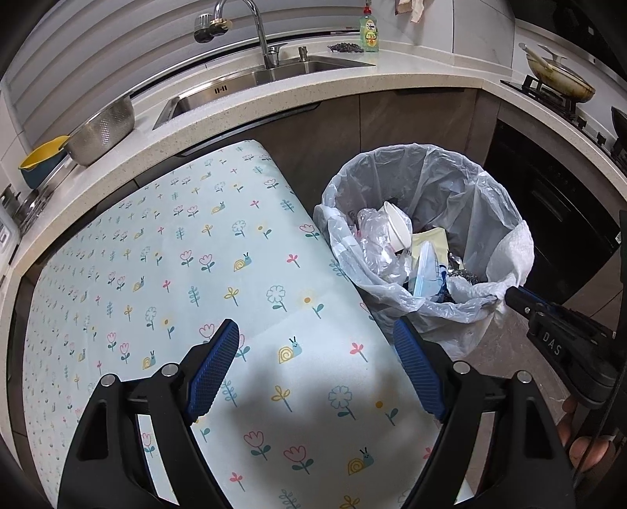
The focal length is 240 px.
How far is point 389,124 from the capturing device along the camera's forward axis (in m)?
0.535

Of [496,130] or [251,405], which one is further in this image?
[496,130]

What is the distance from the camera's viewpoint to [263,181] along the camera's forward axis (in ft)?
0.975

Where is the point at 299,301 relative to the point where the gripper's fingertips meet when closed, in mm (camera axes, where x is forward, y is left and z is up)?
(61, 12, -3)

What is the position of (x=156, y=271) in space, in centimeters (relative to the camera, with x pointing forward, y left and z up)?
(23.3, 18.0, -1.9)

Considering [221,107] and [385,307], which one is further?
[221,107]

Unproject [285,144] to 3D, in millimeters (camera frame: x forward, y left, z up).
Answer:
(470, 60, 232)

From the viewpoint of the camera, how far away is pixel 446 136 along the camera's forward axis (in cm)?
65.0

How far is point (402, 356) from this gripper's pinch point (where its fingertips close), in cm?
5.3

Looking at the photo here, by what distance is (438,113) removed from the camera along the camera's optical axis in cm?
56.3

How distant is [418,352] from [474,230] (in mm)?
303

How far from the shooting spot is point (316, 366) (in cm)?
15.9

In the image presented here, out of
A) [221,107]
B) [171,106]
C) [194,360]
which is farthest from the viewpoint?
[171,106]

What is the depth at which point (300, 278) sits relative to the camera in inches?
8.03

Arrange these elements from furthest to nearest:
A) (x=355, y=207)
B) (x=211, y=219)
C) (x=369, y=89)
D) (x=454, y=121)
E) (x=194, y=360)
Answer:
(x=454, y=121), (x=369, y=89), (x=355, y=207), (x=211, y=219), (x=194, y=360)

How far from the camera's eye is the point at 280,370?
0.159m

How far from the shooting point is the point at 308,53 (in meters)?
0.741

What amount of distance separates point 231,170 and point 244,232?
13.9 centimetres

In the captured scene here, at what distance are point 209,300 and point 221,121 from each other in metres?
0.330

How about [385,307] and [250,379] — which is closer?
[250,379]

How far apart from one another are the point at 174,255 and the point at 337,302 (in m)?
0.189

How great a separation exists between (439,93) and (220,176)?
2.072 feet

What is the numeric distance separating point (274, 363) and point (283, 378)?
0.013 m

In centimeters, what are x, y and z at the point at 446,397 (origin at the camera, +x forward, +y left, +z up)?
(6.0, -4.3, -4.7)

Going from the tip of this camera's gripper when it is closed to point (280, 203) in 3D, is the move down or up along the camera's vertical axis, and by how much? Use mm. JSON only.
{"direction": "up", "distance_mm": 92}

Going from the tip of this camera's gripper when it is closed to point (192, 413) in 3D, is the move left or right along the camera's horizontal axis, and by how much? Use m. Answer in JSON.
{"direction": "left", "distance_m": 0.039}

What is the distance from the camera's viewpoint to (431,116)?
56.3 cm
